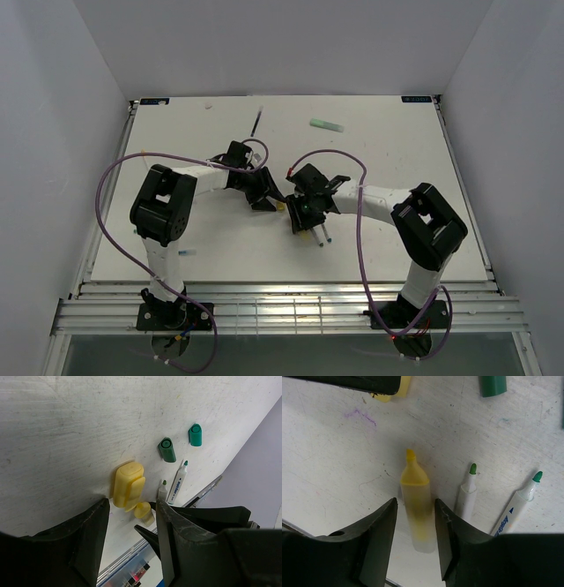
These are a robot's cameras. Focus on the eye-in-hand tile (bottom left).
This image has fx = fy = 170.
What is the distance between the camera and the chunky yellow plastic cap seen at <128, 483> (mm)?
129 mm.

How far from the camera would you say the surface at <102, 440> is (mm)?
101 mm.

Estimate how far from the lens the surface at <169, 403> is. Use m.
0.125 m.

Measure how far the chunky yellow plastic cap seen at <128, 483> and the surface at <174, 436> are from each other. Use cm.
7.2 cm.

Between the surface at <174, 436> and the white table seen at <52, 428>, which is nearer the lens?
The white table seen at <52, 428>.

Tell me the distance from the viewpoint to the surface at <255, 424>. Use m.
0.463 m.

